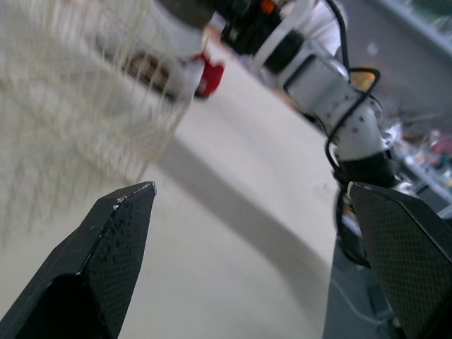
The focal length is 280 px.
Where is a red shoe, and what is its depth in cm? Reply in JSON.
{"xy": [210, 79], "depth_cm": 40.5}
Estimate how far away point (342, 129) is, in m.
0.274
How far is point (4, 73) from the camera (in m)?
0.226
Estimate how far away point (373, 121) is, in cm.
26.7
